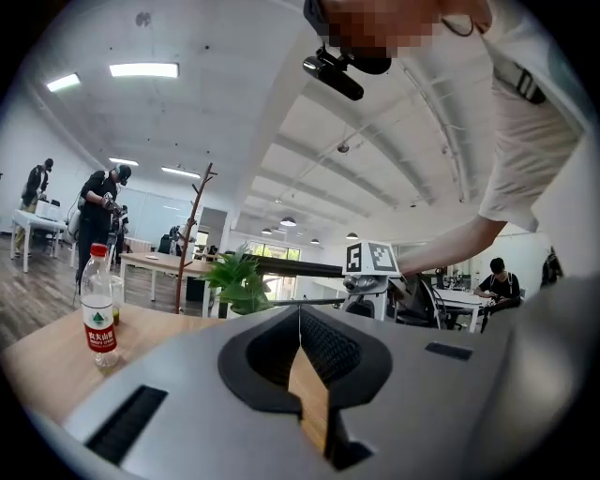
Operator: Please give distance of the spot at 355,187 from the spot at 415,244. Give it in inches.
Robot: 129.3 in
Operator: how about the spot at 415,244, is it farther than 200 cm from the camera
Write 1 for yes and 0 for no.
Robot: 1
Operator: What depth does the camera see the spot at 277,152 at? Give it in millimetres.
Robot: 3521 mm
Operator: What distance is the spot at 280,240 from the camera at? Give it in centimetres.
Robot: 693.7 cm
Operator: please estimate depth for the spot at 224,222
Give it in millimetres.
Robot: 4989 mm
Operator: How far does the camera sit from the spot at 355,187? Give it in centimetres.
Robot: 465.6 cm
